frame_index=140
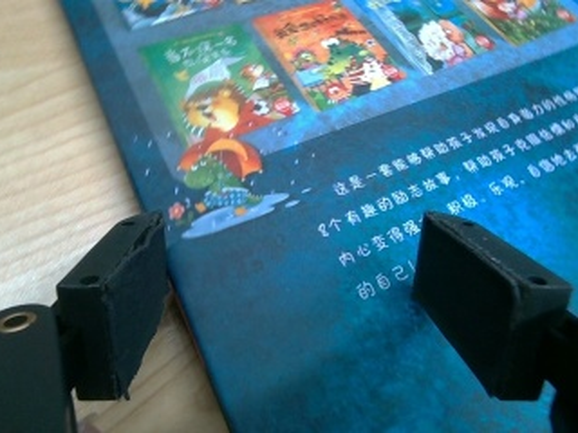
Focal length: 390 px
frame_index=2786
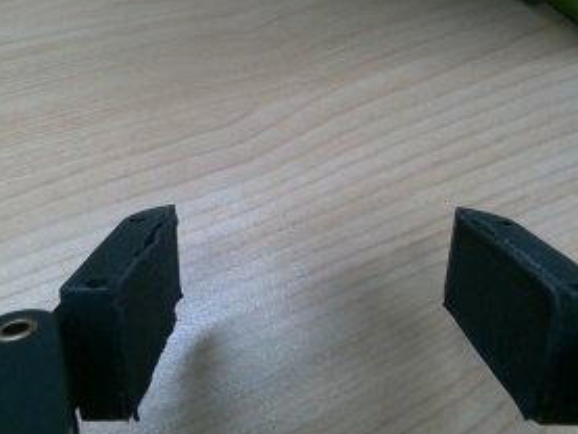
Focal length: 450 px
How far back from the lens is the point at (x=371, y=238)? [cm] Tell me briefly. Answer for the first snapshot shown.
The point at (x=371, y=238) appears at a camera distance of 10.7 cm.

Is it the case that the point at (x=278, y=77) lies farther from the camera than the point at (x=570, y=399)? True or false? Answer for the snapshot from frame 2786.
True

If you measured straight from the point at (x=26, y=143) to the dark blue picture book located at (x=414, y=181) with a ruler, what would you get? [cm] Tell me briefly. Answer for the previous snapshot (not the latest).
Straight-line distance, the point at (x=26, y=143) to the dark blue picture book located at (x=414, y=181): 12.4 cm.

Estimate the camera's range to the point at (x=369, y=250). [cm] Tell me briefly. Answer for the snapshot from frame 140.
The distance from the camera to the point at (x=369, y=250) is 10.5 cm.

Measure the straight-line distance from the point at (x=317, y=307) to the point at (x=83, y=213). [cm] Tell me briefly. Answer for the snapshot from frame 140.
The distance of the point at (x=317, y=307) from the point at (x=83, y=213) is about 7.4 cm.

